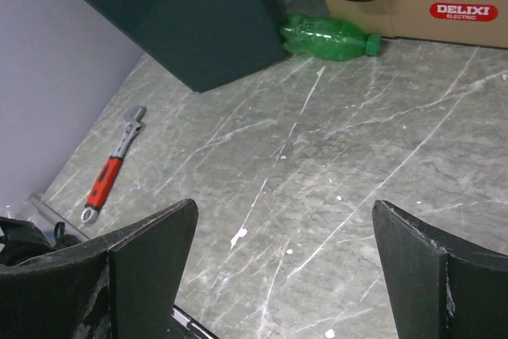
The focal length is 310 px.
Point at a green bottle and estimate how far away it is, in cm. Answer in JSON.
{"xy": [327, 38], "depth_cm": 48.1}
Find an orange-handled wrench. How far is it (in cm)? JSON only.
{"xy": [133, 127], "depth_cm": 61.9}
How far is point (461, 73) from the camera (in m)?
0.42
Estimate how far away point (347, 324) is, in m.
0.34
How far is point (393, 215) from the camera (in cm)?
11.8
